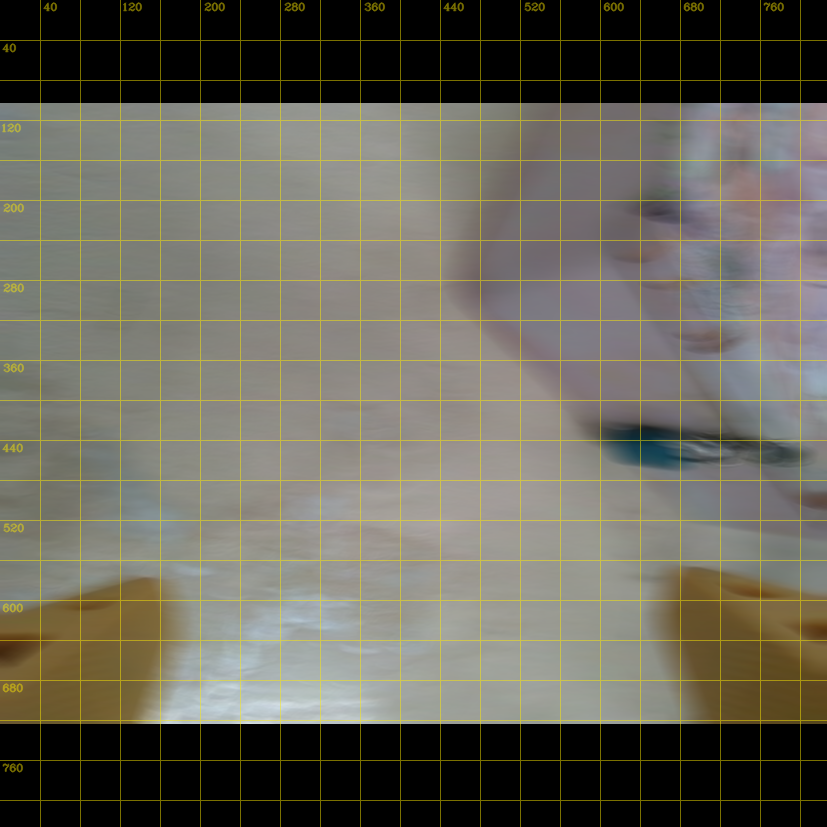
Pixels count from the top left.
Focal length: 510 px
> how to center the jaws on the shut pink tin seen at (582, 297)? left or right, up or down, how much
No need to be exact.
Right: 56 mm; up: 32 mm.
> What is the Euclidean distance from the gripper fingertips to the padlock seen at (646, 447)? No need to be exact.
172 mm.
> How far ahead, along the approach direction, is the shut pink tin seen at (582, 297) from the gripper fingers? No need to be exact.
98 mm.
